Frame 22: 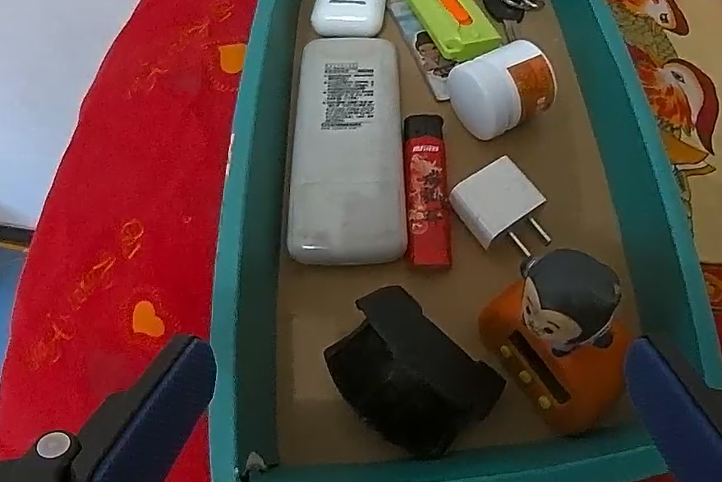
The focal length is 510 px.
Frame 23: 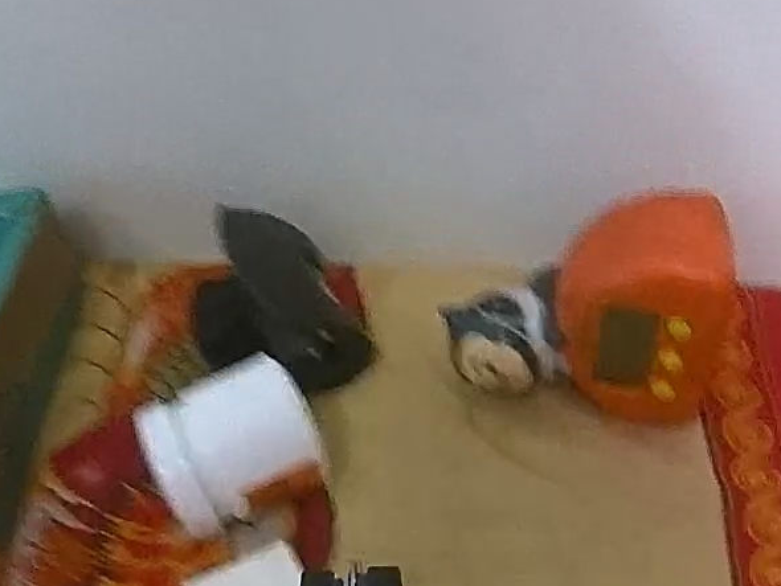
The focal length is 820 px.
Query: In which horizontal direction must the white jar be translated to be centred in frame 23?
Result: right
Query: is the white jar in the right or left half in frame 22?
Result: right
